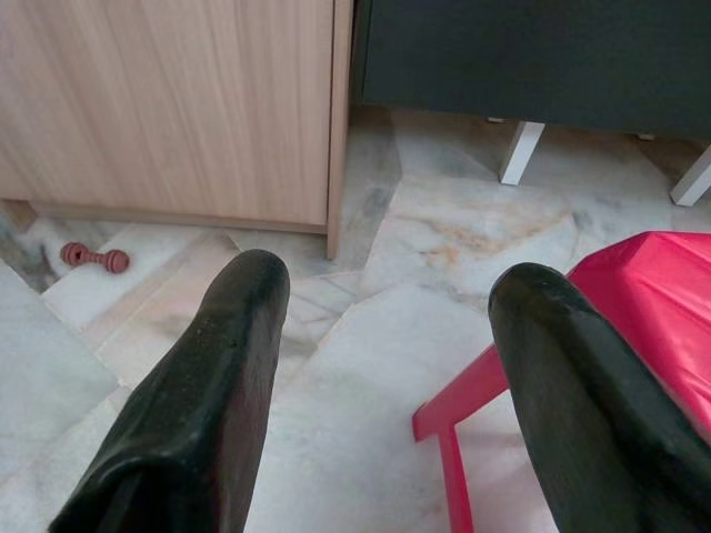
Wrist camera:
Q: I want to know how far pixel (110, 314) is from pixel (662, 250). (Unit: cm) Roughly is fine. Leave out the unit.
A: 74
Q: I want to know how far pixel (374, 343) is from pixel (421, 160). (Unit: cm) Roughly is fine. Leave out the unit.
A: 47
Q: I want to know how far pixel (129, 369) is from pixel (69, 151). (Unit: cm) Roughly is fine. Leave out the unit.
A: 33
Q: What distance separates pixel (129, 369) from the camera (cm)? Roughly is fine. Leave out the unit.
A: 67
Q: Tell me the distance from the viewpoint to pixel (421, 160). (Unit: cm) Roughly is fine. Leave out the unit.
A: 101
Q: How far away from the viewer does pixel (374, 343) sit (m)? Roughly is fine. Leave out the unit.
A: 0.73
